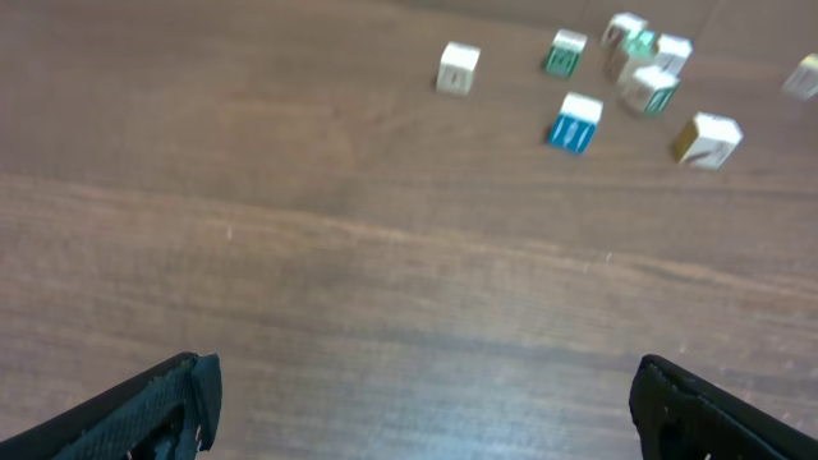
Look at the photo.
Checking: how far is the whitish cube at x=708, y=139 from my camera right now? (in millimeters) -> 327 millimeters.
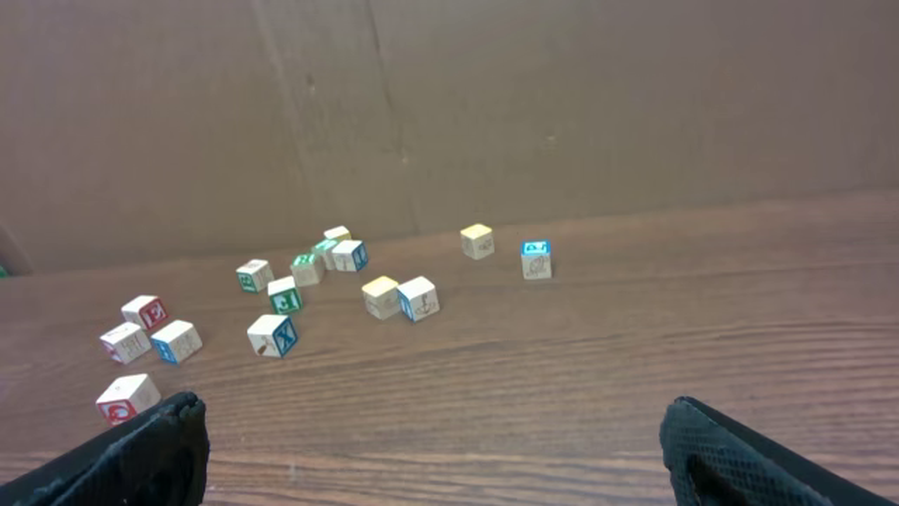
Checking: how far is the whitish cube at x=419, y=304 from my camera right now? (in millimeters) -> 453 millimeters.
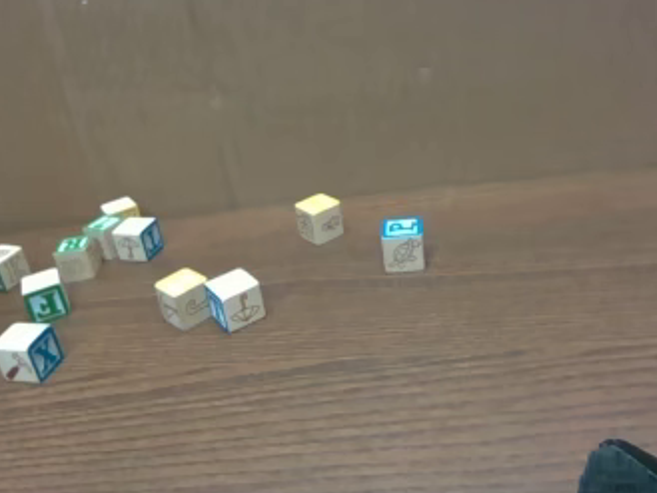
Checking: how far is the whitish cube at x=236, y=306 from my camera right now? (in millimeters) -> 452 millimeters.
